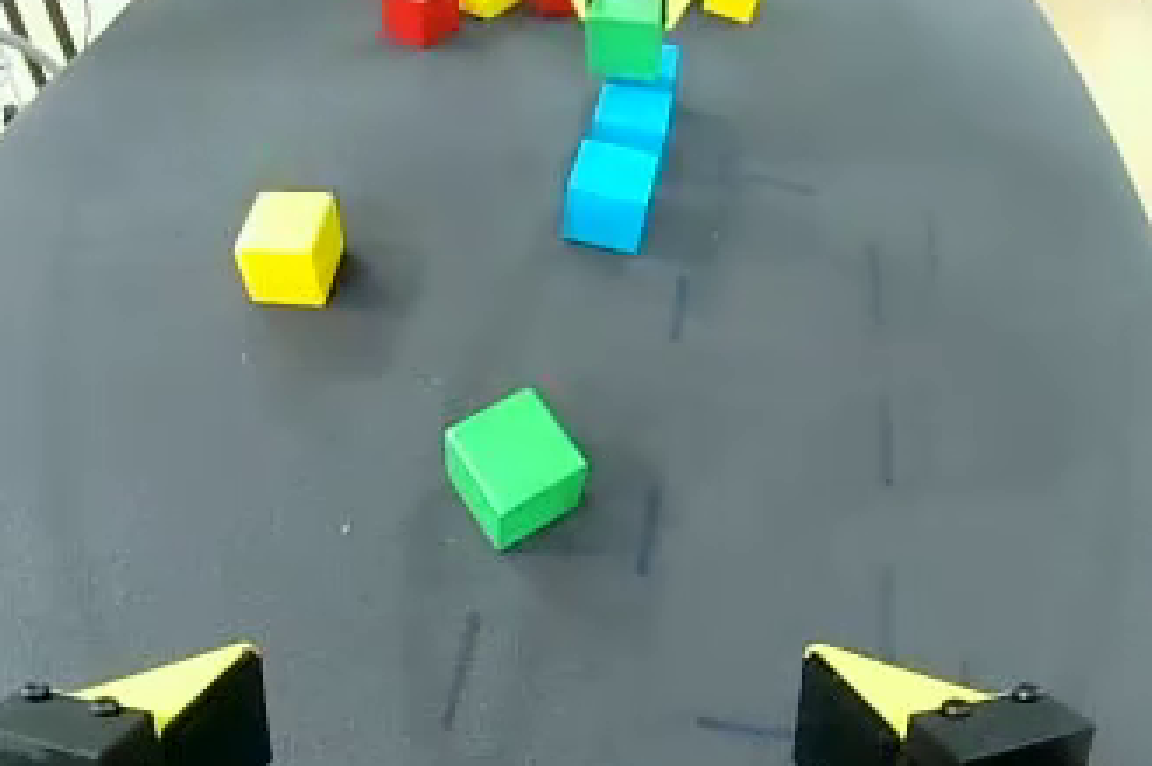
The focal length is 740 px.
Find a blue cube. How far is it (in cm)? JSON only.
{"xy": [611, 187], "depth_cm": 26.6}
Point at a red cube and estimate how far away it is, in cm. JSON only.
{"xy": [421, 1], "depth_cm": 33.4}
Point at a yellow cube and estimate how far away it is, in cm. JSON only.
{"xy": [292, 239], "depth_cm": 24.1}
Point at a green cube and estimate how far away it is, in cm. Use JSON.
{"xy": [625, 22], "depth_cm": 26.7}
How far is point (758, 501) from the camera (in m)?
0.235
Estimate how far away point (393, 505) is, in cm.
22.7
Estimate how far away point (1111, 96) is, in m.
1.921
